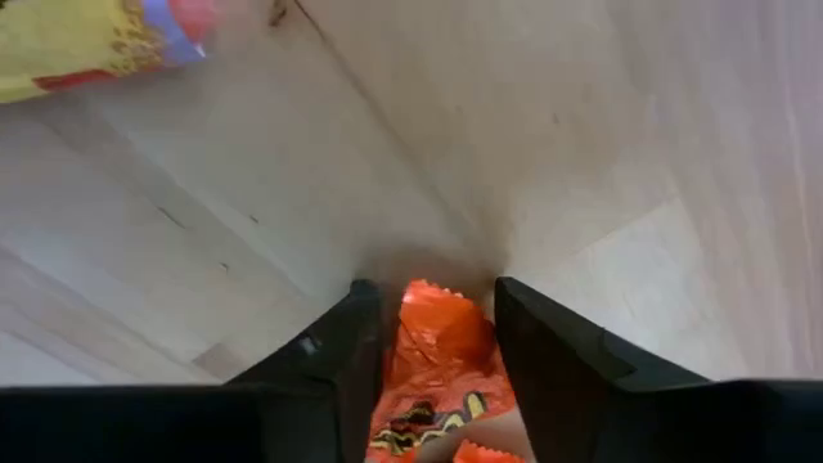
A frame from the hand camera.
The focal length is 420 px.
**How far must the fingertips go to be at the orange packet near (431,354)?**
Something like 1.6 cm.

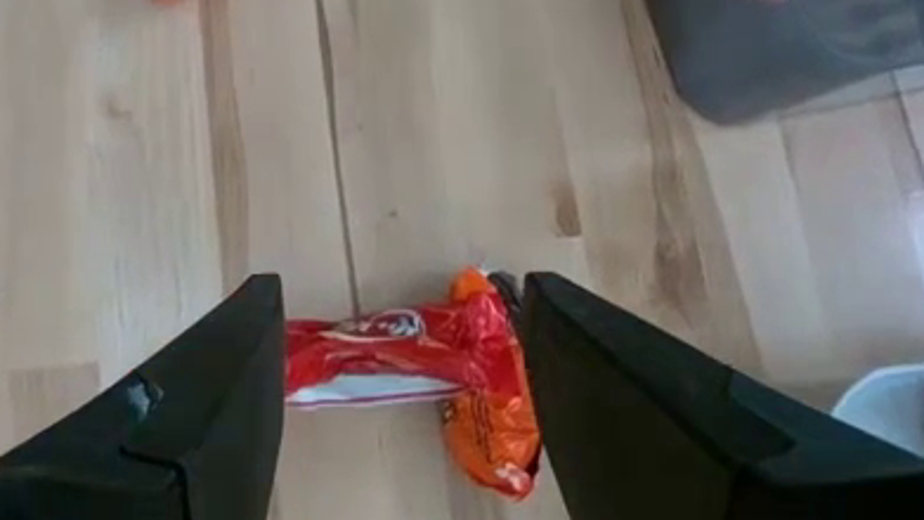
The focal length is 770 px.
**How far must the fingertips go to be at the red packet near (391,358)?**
Something like 13.8 cm.

